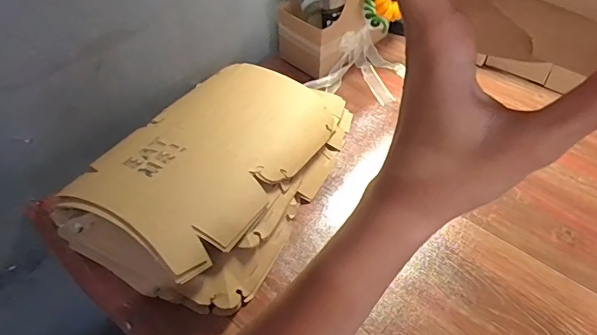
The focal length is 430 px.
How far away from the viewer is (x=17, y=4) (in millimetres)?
361

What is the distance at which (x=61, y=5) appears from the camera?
0.397 m

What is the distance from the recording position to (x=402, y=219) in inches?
8.38

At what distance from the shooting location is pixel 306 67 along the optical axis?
0.733m

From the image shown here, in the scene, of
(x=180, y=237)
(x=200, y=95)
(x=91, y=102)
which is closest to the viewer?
(x=180, y=237)

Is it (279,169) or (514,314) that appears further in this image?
(279,169)

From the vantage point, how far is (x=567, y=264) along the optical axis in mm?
445

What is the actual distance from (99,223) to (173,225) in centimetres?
9.0

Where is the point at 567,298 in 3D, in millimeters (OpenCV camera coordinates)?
(264, 128, 421)

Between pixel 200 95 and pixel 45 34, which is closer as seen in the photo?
pixel 45 34

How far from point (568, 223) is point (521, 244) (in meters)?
0.064

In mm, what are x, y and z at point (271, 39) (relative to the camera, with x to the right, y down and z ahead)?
(-44, -211, 709)

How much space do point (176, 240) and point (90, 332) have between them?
1.392 ft

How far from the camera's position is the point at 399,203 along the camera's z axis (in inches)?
8.35

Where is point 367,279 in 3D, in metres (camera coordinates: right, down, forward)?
(0.038, 0.063, 0.240)

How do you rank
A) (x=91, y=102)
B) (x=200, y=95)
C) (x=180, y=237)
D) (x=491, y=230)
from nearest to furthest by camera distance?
1. (x=180, y=237)
2. (x=491, y=230)
3. (x=91, y=102)
4. (x=200, y=95)

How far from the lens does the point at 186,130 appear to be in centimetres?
51.2

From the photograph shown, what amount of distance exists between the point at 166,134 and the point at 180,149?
39 mm

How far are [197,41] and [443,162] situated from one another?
1.628 feet

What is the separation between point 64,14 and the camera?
412 mm

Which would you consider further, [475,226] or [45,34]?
[475,226]

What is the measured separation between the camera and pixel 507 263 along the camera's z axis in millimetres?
451

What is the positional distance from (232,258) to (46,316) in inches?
14.93
